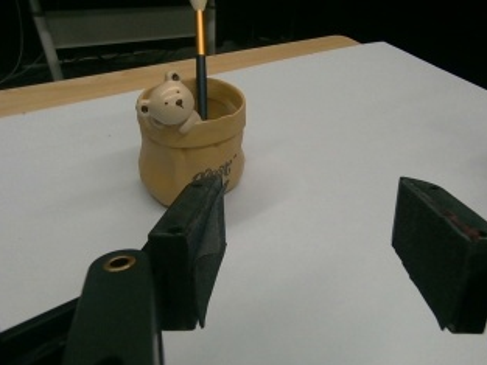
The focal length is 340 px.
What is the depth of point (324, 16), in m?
1.382
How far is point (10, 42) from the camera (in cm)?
160.0
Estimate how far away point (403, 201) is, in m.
0.096
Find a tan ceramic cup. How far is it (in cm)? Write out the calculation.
Pixel: (181, 157)
Opposite edges: (143, 142), (242, 139)
Apparent size = √((242 - 143)² + (142 - 139)²) = 99 px
Physical size ≈ 7.3 cm
Distance = focal length · physical size / apparent size = 340 · 7.3 / 99 = 25.1 cm
